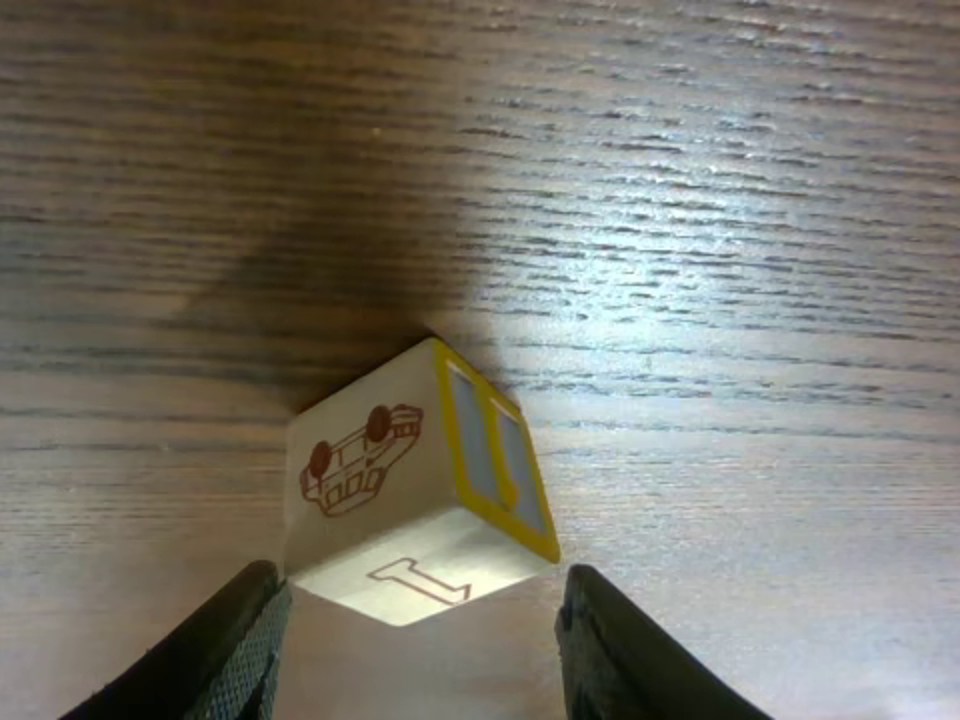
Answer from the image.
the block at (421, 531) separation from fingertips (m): 0.016
